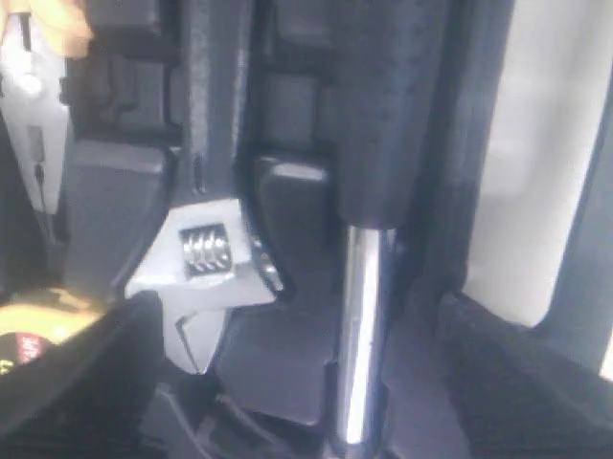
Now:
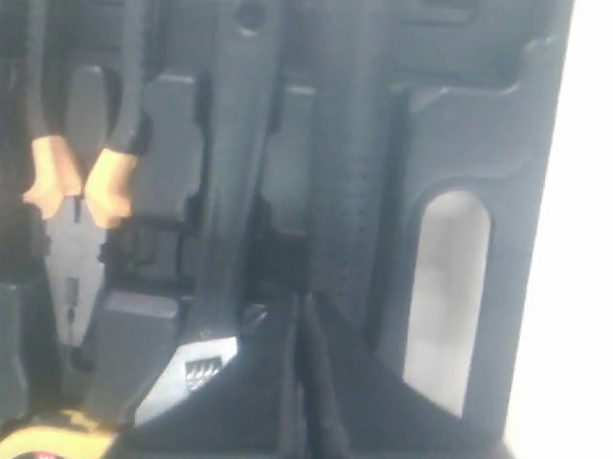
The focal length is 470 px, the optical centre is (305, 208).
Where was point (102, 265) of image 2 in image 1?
[67, 107]
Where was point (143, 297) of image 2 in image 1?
[120, 148]
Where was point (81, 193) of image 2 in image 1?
[28, 8]
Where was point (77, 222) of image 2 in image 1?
[28, 49]
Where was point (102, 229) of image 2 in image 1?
[59, 58]
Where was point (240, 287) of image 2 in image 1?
[244, 131]
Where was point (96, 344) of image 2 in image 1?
[72, 209]
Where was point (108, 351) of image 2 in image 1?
[86, 216]
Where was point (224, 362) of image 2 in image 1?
[228, 230]
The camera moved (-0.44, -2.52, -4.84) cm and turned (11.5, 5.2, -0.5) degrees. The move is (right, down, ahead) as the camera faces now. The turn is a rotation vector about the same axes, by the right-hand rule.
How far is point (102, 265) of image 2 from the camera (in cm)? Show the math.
Same point in image 1: (67, 107)
Lens distortion: small
With the camera's turn undone = (67, 107) rotated by (-11.5, -5.2, 0.5) degrees = (18, 198)
Parallax in x = 18 − 102 = -84 px
Pixels from centre = 18 − 305 = -287 px
Depth = (focal length × move right − pixels from centre × move ahead) / parallax = (470 × (-0.44) − (-287) × (-4.84)) / (-84) = (-206.8 − 1389.08) / (-84) = -1595.88 / (-84) = 19.0 cm
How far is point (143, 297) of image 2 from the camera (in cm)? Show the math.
Same point in image 1: (120, 148)
Lens distortion: small
With the camera's turn undone = (120, 148) rotated by (-11.5, -5.2, 0.5) degrees = (70, 240)
Parallax in x = 70 − 143 = -73 px
Pixels from centre = 70 − 305 = -235 px
Depth = (focal length × move right − pixels from centre × move ahead) / parallax = (470 × (-0.44) − (-235) × (-4.84)) / (-73) = (-206.8 − 1137.4) / (-73) = -1344.2 / (-73) = 18.4 cm
